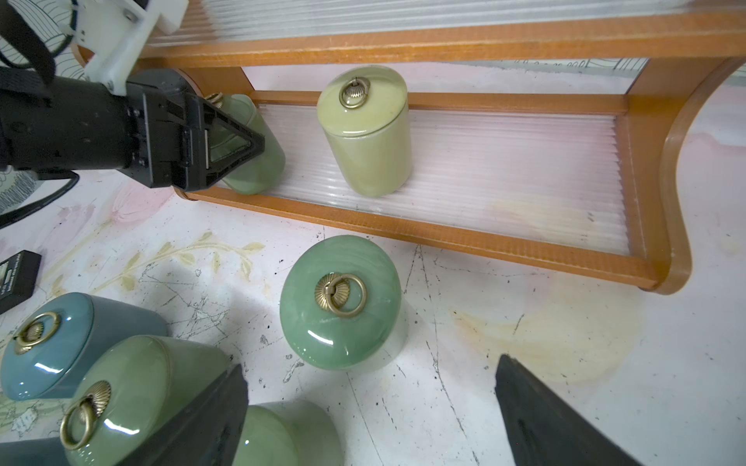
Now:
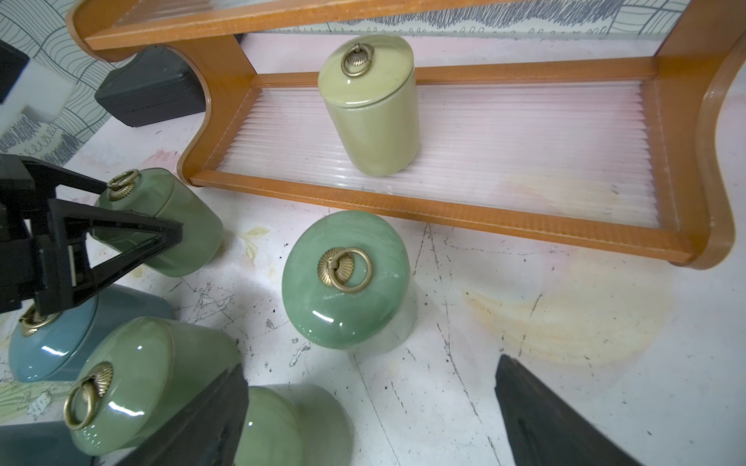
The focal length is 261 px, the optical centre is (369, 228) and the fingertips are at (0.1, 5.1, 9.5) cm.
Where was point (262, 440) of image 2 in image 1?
[260, 457]
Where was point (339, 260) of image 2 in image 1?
[335, 285]
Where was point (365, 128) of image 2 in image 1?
[360, 155]
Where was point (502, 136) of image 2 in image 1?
[489, 162]
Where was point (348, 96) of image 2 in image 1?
[345, 125]
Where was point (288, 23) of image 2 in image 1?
[291, 62]
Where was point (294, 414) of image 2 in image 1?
[289, 432]
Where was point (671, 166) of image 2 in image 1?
[639, 197]
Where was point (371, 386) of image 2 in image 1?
[362, 402]
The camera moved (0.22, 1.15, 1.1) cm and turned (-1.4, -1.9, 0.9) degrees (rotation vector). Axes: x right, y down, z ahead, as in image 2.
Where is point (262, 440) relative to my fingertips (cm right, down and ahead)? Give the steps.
In image 1: (260, 457)
Lens distortion: small, but non-square pixels can throw off triangulation
Depth by eye ≈ 12.8 cm
Right of the camera ≈ -5.2 cm
Down from the camera ≈ 9.7 cm
Offset = (right, down, depth) - fingertips = (-5.2, 9.7, 12.8) - (0.1, 5.1, 9.5) = (-5.3, 4.6, 3.3) cm
Between the fingers? no
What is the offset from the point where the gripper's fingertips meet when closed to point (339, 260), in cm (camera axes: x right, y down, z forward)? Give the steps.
In image 1: (335, 285)
Lens distortion: small, but non-square pixels can throw off triangulation
Depth by eye ≈ 14.5 cm
Right of the camera = (x - centre x) · depth / focal length = (339 - 369) · 14.5 / 261 = -1.7 cm
Down from the camera = (y - centre y) · depth / focal length = (260 - 228) · 14.5 / 261 = 1.8 cm
Offset = (right, down, depth) - fingertips = (-1.7, 1.8, 14.5) - (0.1, 5.1, 9.5) = (-1.8, -3.3, 5.0) cm
Between the fingers? no
